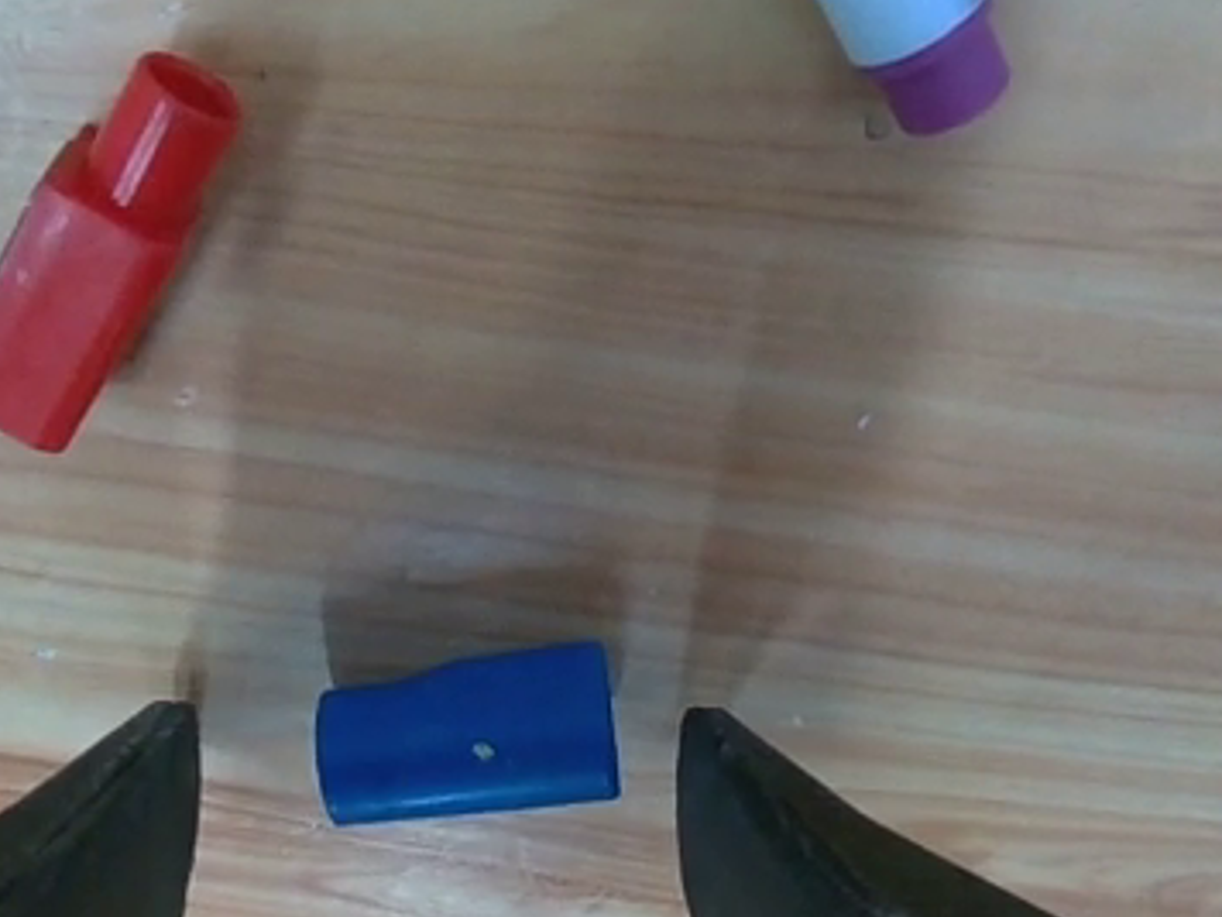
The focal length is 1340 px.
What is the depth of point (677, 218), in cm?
11.5
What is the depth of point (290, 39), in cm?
10.7
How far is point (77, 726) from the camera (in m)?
0.155
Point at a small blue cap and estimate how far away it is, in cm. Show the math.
Location: (513, 729)
Edges: (316, 755), (613, 718)
Apparent size = √((613 − 316)² + (755 − 718)²) = 299 px
Physical size ≈ 3.1 cm
Depth = focal length × physical size / apparent size = 1340 × 3.1 / 299 = 13.9 cm
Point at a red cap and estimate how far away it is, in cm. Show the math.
Location: (70, 293)
Edges: (0, 432), (190, 62)
Apparent size = √((190 − 0)² + (432 − 62)²) = 416 px
Physical size ≈ 3.5 cm
Depth = focal length × physical size / apparent size = 1340 × 3.5 / 416 = 11.3 cm
